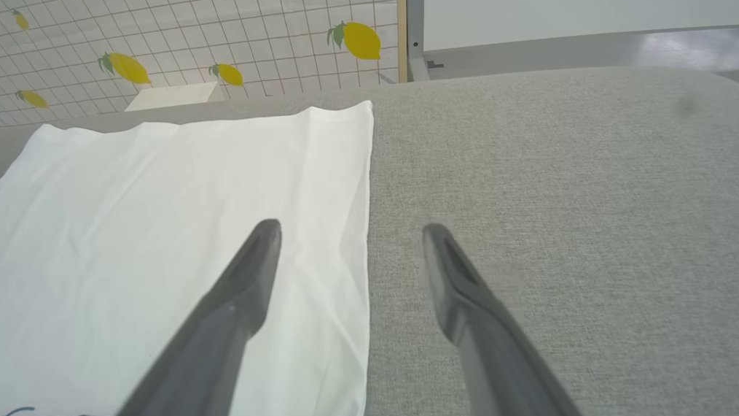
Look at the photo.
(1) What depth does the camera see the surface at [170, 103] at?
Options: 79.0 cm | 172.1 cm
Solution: 79.0 cm
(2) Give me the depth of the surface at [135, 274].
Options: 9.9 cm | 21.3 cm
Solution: 21.3 cm
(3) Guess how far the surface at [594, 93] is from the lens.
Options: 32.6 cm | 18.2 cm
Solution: 32.6 cm
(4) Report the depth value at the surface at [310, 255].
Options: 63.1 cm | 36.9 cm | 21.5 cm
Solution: 21.5 cm
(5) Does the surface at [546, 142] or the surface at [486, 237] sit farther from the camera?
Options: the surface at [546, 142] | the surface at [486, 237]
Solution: the surface at [546, 142]
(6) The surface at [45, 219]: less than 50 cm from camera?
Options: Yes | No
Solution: Yes
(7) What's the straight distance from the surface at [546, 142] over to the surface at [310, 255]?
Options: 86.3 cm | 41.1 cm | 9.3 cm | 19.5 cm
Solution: 19.5 cm
